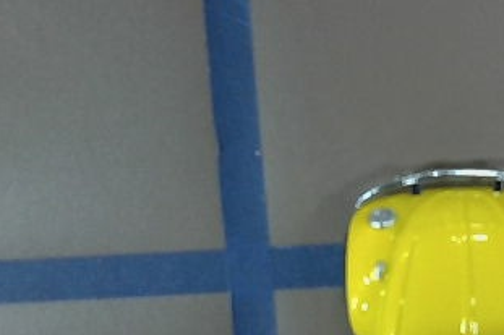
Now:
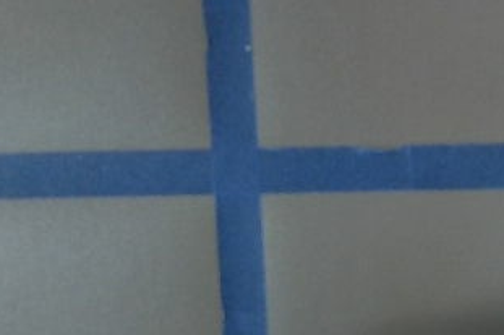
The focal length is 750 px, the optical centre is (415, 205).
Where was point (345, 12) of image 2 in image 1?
[350, 116]
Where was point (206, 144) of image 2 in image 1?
[220, 245]
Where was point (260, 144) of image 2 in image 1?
[272, 244]
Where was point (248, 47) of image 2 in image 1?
[258, 152]
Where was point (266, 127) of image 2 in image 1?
[277, 227]
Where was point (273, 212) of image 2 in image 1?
[286, 308]
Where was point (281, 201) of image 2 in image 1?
[293, 297]
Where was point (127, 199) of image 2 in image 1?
[145, 299]
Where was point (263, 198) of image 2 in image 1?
[276, 294]
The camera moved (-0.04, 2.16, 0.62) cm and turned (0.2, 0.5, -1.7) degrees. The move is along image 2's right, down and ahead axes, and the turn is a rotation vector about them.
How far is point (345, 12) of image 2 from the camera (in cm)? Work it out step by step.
Same point in image 1: (350, 116)
Lens distortion: small
With the camera's turn undone = (350, 116) rotated by (-0.2, -0.5, 1.7) degrees = (346, 117)
Disparity in y = 117 - 12 = 105 px
Pixels from centre = 117 - 205 = -88 px
Depth = (focal length * move down - pixels from centre * move ahead) / disparity = (750 * 2.16 - (-88) * 0.62) / 105 = (1620 - (-54.56)) / 105 = 1674.56 / 105 = 15.9 cm
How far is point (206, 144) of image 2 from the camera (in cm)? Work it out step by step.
Same point in image 1: (220, 245)
Lens distortion: small
With the camera's turn undone = (220, 245) rotated by (-0.2, -0.5, 1.7) degrees = (212, 242)
Disparity in y = 242 - 144 = 98 px
Pixels from centre = 242 - 205 = 37 px
Depth = (focal length * move down - pixels from centre * move ahead) / disparity = (750 * 2.16 - 37 * 0.62) / 98 = (1620 - 22.94) / 98 = 1597.06 / 98 = 16.3 cm
